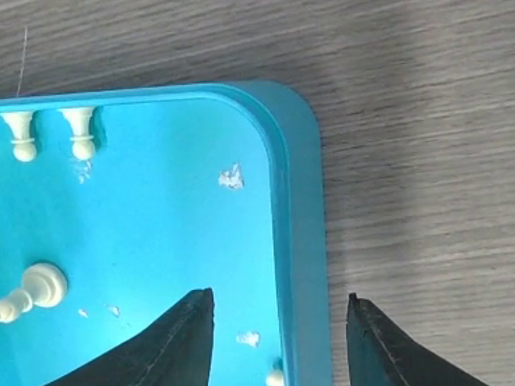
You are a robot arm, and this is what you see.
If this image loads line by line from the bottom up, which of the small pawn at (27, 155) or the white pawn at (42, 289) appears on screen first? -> the white pawn
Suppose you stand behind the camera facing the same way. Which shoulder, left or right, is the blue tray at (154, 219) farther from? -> right
